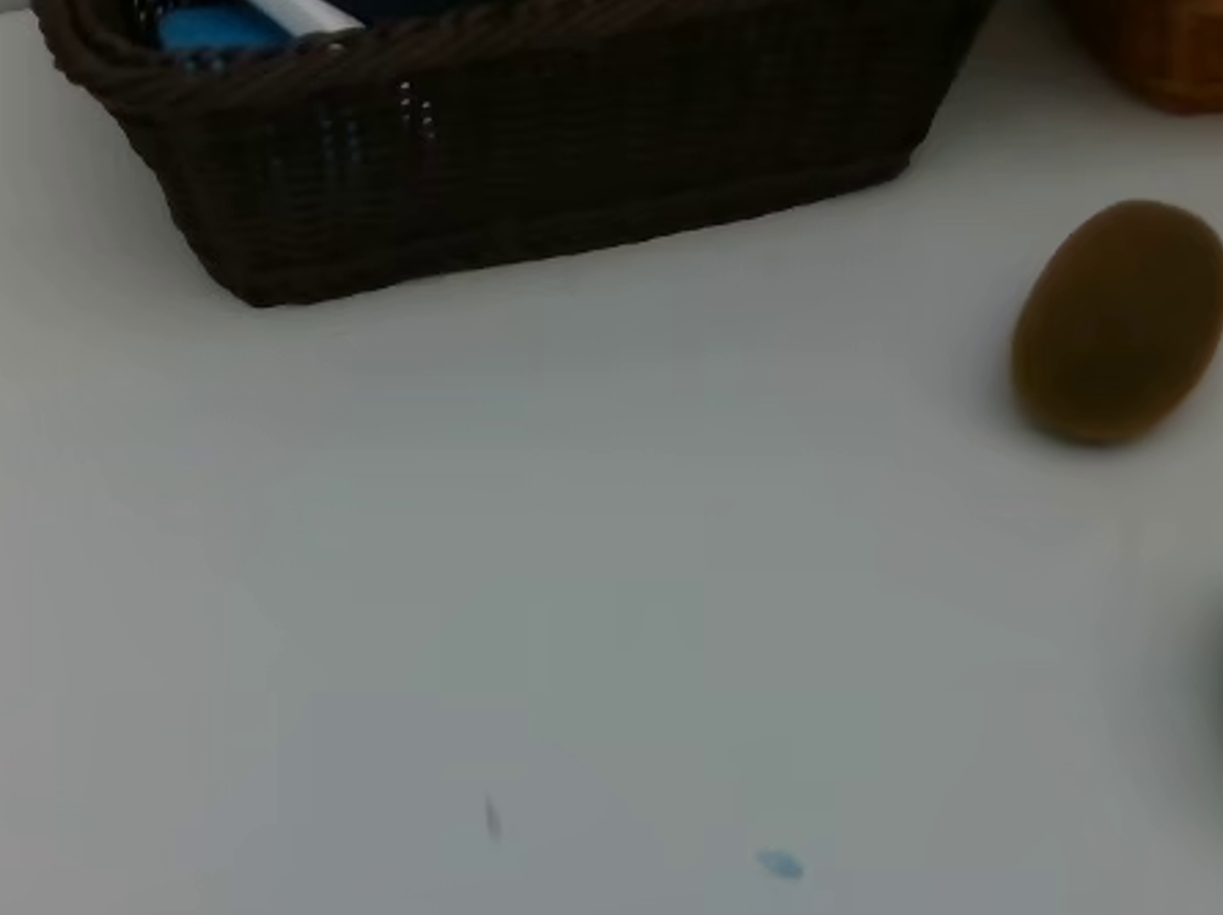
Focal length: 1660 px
1. Ignore everything else; how wide is the kiwi? Tell me briefly.
About 2.1 inches across.
2. What distance separates the kiwi from the camera? Tell me briefly.
Around 18.3 inches.
